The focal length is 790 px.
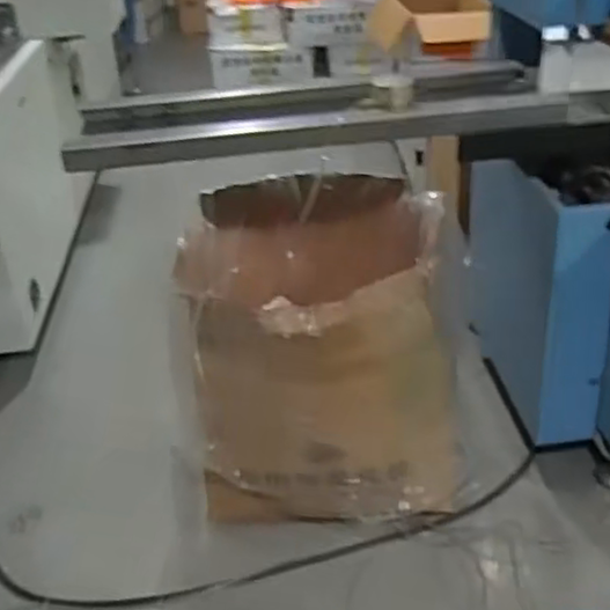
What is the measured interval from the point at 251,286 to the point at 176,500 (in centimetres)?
55.4

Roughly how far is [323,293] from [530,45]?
0.813 m

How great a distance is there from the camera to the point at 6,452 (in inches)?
91.15

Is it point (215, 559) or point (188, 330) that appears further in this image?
point (215, 559)

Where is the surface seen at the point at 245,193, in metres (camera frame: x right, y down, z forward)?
(-0.148, -0.280, 1.989)

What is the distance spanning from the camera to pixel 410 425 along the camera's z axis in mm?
1696

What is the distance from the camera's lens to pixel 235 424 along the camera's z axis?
5.513 feet

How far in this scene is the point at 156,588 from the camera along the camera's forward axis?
1803 millimetres

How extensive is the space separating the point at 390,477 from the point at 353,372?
26.0 centimetres

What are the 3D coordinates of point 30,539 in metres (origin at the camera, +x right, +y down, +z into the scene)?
(-0.676, 0.580, 2.016)

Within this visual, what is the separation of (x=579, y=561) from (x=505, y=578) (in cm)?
17.5

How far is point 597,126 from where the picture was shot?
1.627 meters

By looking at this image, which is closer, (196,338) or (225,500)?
(196,338)

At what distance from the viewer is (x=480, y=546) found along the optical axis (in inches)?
70.06

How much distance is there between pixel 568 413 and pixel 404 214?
2.072ft

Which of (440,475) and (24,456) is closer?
(440,475)

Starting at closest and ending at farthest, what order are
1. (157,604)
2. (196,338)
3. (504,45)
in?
(196,338), (157,604), (504,45)

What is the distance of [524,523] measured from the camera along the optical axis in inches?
68.51

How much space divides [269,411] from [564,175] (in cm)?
82.8

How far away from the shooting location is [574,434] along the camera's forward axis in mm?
1911

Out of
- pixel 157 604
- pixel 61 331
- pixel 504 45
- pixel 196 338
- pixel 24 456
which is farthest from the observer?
pixel 61 331

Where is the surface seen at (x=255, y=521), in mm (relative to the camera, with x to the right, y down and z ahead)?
(-114, 499, 1851)

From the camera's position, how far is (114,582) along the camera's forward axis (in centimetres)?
184.5
